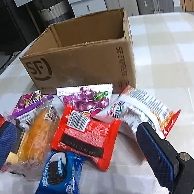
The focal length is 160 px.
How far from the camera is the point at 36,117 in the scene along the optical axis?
0.217m

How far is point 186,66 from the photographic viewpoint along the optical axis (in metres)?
0.259

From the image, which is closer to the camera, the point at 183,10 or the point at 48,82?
the point at 48,82

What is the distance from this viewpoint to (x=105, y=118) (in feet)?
0.610

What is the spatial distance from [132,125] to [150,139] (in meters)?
0.081

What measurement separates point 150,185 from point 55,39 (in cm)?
35.3

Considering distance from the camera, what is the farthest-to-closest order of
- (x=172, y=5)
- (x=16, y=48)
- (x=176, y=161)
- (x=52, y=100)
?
(x=16, y=48), (x=172, y=5), (x=52, y=100), (x=176, y=161)

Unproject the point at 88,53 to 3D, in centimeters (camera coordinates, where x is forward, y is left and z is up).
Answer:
(22.1, 1.2, 6.3)

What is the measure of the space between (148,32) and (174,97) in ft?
0.791

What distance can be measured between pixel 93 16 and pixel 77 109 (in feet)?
0.704

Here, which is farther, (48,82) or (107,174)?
(48,82)

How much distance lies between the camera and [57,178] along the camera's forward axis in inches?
6.17

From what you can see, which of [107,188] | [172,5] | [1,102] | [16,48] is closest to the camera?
[107,188]

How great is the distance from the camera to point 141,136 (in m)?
0.104

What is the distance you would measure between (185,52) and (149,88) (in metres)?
0.136

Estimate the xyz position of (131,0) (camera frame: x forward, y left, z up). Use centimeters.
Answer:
(116.7, -33.6, 83.2)

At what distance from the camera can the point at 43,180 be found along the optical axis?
6.24 inches

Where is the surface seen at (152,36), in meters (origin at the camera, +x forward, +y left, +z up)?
(0.366, -0.146, 0.150)

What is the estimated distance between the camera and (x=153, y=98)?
19.6 centimetres

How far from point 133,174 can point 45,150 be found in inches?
4.33

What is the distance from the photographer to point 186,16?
0.415 meters

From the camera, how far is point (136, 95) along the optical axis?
0.634 feet
